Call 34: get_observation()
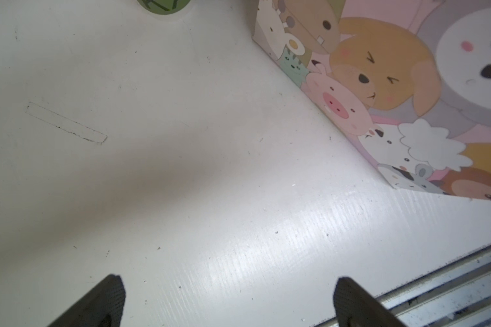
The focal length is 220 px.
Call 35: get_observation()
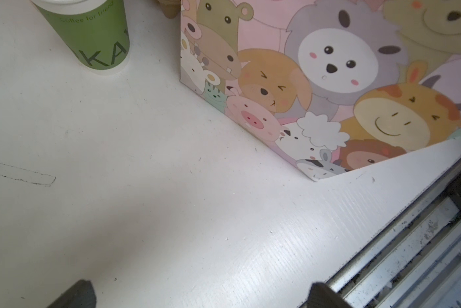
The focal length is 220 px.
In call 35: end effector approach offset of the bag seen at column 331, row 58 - 97 millimeters
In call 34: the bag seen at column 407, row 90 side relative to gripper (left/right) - right
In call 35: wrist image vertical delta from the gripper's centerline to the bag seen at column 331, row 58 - 84 millimeters up
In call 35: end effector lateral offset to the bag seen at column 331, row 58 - 86 millimeters to the right
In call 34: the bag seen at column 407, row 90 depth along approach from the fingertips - 70 millimeters
